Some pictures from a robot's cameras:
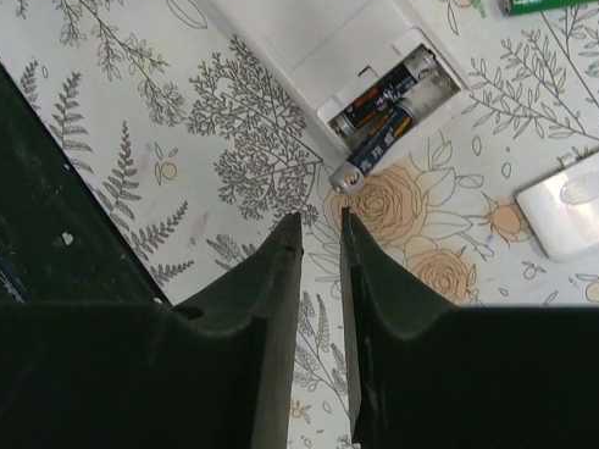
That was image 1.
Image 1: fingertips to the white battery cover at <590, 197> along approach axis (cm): 2.6
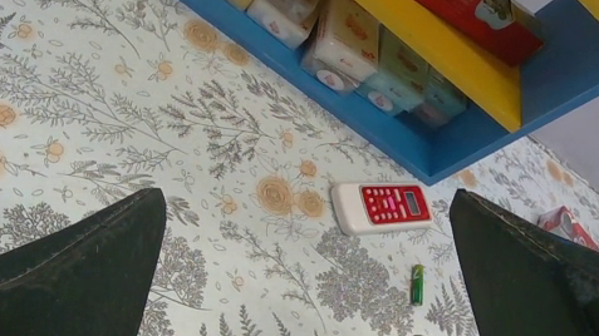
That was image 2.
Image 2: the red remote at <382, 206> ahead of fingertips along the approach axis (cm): 20.0
